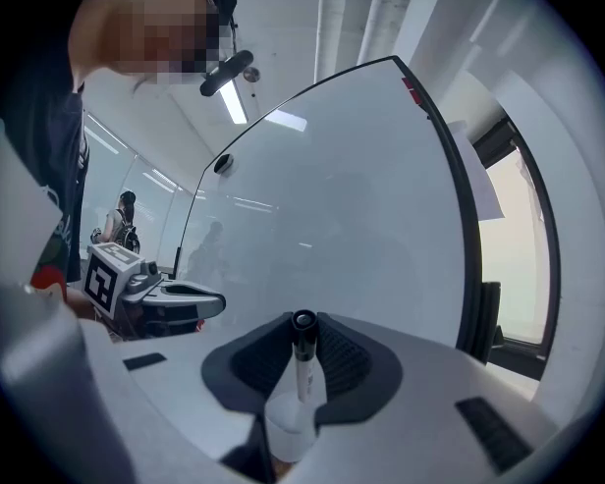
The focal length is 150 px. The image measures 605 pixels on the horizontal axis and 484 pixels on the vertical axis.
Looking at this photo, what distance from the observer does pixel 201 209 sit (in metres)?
0.659

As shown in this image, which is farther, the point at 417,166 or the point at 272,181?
the point at 272,181

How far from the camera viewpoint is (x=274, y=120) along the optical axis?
0.429 meters

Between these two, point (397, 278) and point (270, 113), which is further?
point (270, 113)

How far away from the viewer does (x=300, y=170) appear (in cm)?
28.3

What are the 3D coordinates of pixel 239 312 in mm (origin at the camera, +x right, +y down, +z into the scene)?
(-143, 160, 302)

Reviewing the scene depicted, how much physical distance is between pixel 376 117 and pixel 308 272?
11.79 inches

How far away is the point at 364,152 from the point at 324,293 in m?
0.225

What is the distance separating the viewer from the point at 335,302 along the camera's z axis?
0.186m

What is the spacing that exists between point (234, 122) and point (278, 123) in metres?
1.884

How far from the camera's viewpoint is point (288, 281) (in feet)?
0.786

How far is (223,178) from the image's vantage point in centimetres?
56.6

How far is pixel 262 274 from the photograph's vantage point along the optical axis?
0.918ft

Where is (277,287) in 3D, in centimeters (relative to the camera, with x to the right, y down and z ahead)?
(-4.4, 7.9, 25.1)

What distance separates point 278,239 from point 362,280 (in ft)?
0.544

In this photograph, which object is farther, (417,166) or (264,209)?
(264,209)

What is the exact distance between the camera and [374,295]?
16.0cm
